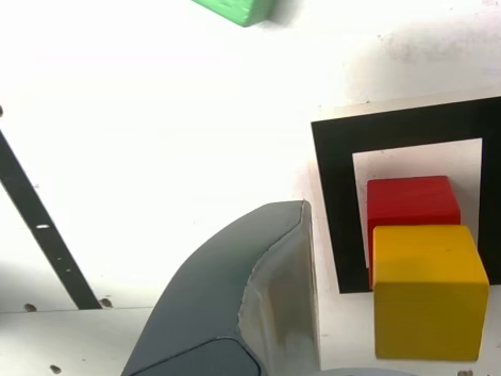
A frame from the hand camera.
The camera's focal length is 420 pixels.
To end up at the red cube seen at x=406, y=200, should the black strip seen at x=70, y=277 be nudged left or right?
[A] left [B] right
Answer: [B] right
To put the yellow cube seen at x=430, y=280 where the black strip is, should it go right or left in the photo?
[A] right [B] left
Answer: [B] left
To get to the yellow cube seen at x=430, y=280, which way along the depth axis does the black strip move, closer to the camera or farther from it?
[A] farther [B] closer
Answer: [B] closer
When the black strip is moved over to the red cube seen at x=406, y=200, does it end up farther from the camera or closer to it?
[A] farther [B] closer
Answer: [B] closer
